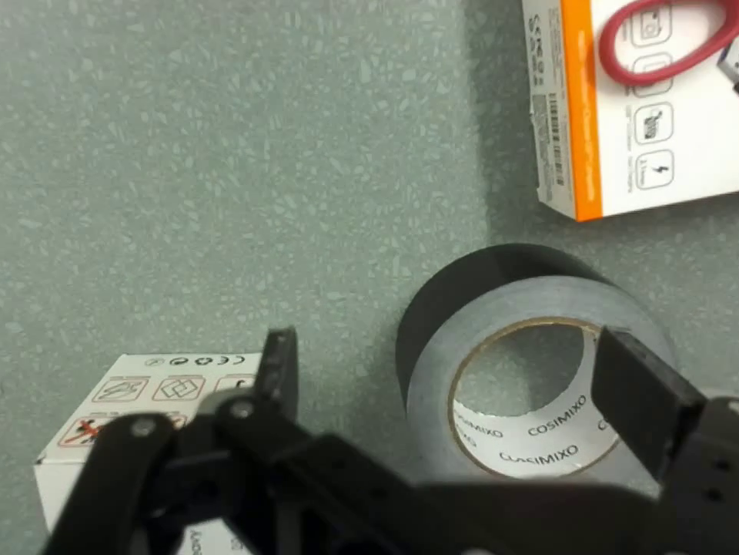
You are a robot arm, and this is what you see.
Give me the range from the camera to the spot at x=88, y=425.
23.2 cm
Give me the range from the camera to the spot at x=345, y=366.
29.6 cm
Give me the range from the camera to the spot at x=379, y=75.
25.4 cm
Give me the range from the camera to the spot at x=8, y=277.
27.3 cm
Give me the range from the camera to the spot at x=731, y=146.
22.6 cm
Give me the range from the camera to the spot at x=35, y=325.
28.2 cm
